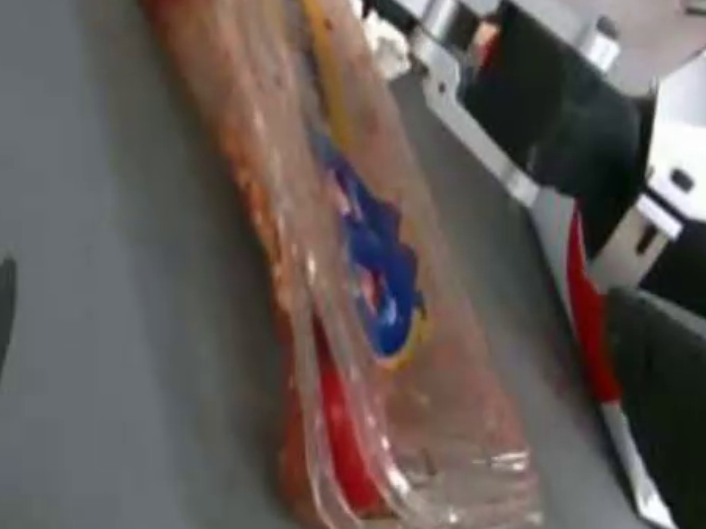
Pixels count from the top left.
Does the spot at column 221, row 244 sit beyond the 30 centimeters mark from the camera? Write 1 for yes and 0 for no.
0
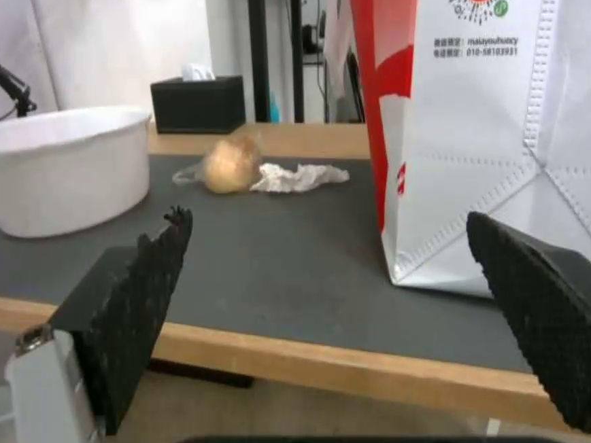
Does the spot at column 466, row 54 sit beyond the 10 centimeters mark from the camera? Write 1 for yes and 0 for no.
1
